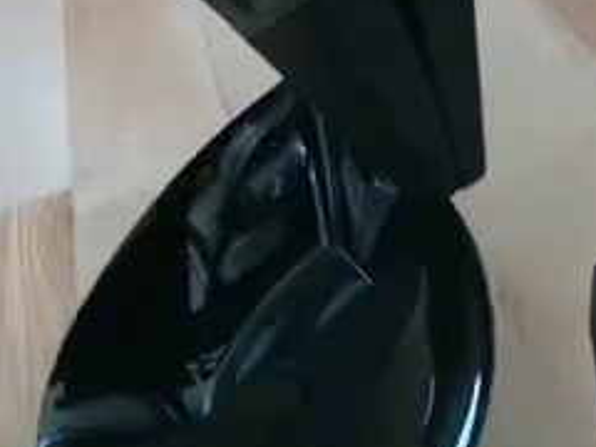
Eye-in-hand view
### Need to know the nearer one: the spot at (321, 108) or the spot at (353, 311).
the spot at (353, 311)

### Q: distance between the spot at (304, 38) and the spot at (443, 274)? Roughly is fine.
4 centimeters

### Between the spot at (353, 311) and the spot at (187, 132), how far is it? Roughly is fine.
14 centimeters

### Is the spot at (304, 38) or is the spot at (187, 132) the farther one from the camera?
the spot at (187, 132)

